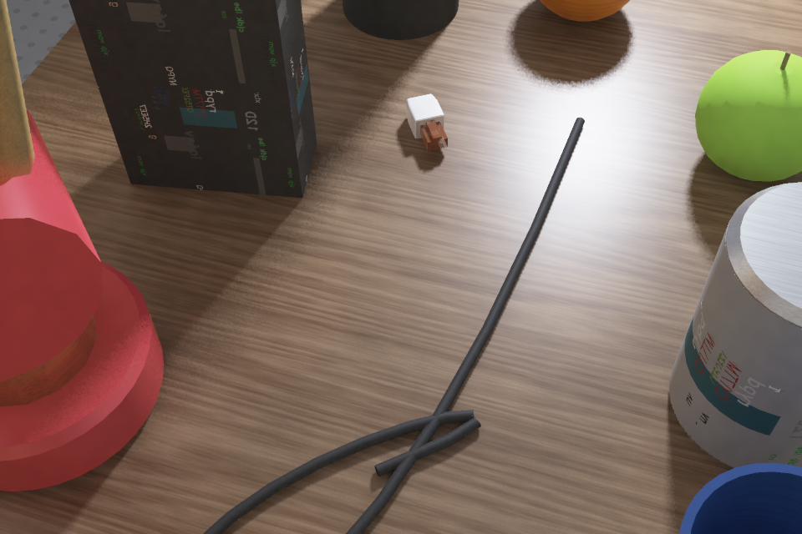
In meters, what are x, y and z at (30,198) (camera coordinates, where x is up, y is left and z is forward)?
(0.023, 0.125, 0.318)

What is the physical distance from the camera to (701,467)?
408 mm

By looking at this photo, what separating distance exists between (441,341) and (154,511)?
0.150 meters

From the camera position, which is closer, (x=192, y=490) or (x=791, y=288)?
(x=791, y=288)

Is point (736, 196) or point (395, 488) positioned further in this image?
point (736, 196)

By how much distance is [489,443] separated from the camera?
1.369 feet

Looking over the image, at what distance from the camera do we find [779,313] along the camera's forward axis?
32.9 cm

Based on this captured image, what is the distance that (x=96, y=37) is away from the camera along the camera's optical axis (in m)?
0.441

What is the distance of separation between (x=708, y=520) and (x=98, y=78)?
34.0 centimetres

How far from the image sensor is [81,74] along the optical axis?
579 millimetres

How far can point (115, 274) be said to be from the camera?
0.436m

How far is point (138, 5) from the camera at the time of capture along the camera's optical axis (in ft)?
1.390

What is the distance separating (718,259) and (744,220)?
0.018m

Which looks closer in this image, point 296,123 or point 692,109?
point 296,123

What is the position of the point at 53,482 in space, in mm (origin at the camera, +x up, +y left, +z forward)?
(-92, 147, 401)

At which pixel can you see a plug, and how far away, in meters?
(427,121), 0.530 meters

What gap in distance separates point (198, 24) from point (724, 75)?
265mm

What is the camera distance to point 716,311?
0.361m
